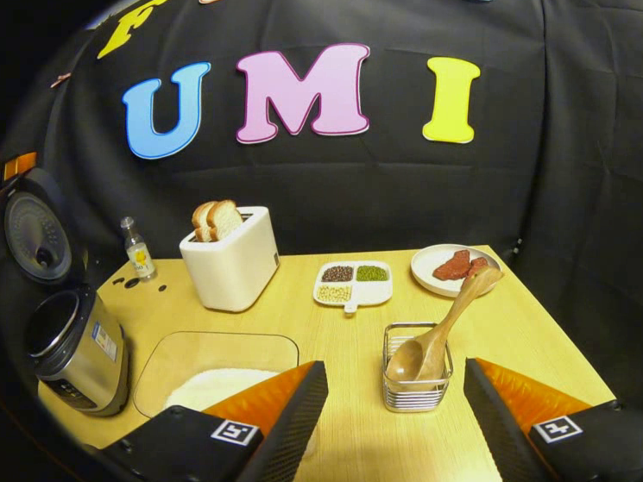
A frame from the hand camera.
The scene depth at the point at (349,421) is 28.5cm.
From where the picture was taken, the point at (404,57) is about 58.3cm away.
The range from the camera to the point at (211,178) is 73.2cm.
